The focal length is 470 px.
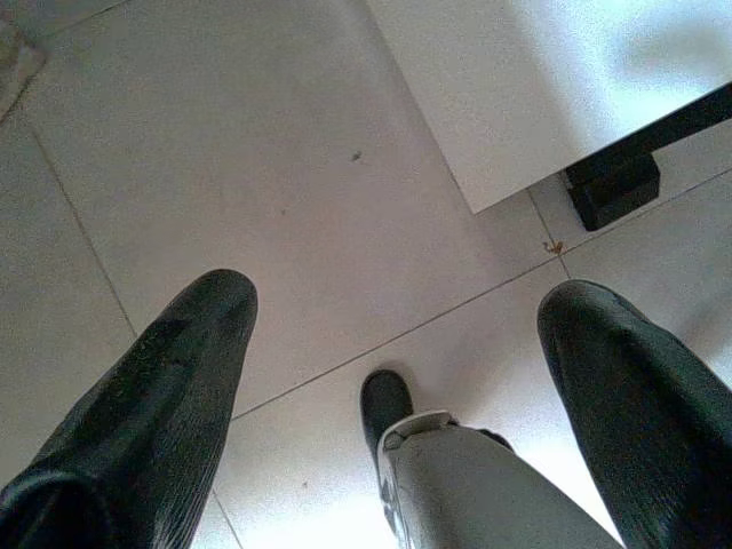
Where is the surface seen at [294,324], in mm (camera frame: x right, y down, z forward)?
(-101, 70, 622)

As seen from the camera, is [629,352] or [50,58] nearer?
[629,352]

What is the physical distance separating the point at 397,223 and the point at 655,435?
0.568 meters

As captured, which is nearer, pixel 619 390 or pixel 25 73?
pixel 619 390

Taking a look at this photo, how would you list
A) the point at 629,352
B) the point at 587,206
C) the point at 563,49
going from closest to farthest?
1. the point at 629,352
2. the point at 563,49
3. the point at 587,206

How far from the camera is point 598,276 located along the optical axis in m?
0.635

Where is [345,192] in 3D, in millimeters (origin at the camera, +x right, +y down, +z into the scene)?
(-33, -106, 627)

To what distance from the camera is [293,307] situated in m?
0.622

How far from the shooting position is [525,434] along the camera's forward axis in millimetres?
631

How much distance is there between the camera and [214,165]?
62.6 cm

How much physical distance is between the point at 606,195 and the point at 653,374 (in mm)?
623

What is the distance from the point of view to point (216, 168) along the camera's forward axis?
0.626 m

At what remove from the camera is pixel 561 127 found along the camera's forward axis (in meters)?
0.323

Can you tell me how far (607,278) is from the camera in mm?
635

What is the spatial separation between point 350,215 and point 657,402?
0.573 meters

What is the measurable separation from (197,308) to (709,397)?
3.11 inches

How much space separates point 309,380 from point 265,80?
1.340 feet

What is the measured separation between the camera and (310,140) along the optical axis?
628 mm

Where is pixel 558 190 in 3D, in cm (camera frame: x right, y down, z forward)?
(25.6, -11.1, 63.1)

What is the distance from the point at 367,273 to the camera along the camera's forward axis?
62.6cm

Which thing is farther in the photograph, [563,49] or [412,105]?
[412,105]

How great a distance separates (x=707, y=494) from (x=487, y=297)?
0.584 metres

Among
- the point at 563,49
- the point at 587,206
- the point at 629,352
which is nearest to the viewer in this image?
the point at 629,352
